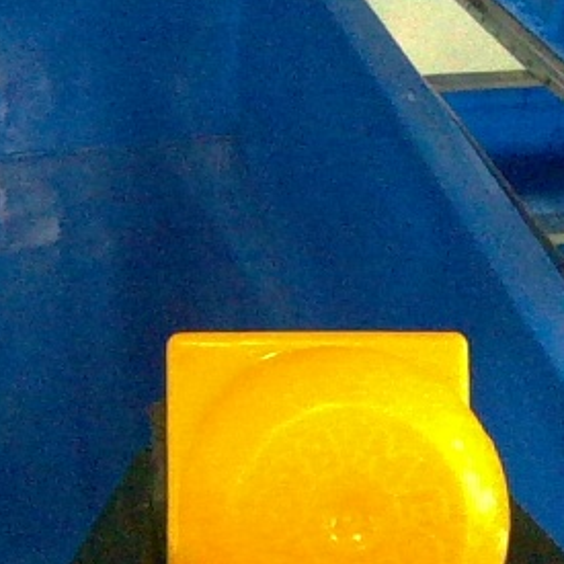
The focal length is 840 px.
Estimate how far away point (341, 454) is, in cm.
6.6
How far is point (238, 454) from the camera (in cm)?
6.7
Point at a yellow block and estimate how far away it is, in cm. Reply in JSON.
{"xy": [339, 507], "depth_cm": 6.4}
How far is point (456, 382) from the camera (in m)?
0.082
